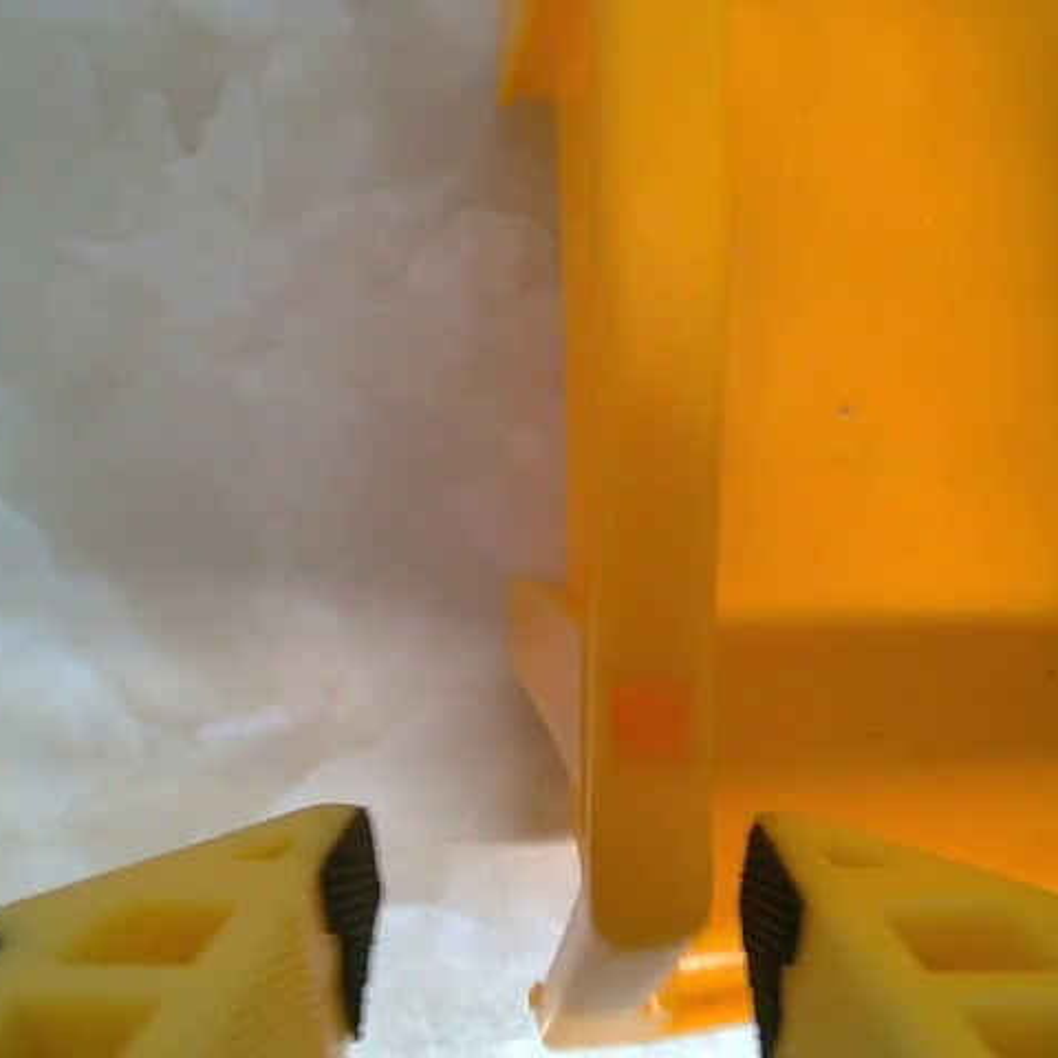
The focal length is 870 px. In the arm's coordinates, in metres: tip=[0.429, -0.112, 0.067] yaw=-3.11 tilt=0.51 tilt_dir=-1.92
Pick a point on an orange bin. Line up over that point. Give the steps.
Orange bin: pixel (915, 265)
Going straight down, the gripper lands at: (559, 852)
Gap right in the image: about 0.075 m
Gap up in the image: about 0.085 m
Image right, in the arm's axes = (cos(yaw), sin(yaw)) = (cos(-3.11), sin(-3.11)) = (-1.000, -0.032)
Image up, in the arm's axes = (-sin(yaw), cos(yaw)) = (0.032, -1.000)
Move = gap right * image right + gap up * image up = 0.075 * (-1.000, -0.032) + 0.085 * (0.032, -1.000) = (-0.072, -0.087) m
New position = tip + move = (0.429, -0.112) + (-0.072, -0.087) = (0.357, -0.199) m
Length of the move = sqrt((-0.072)^2 + (-0.087)^2) = 0.113 m
Lined up before the move (within 0.02 m)? 0.113 >= 0.02, so no
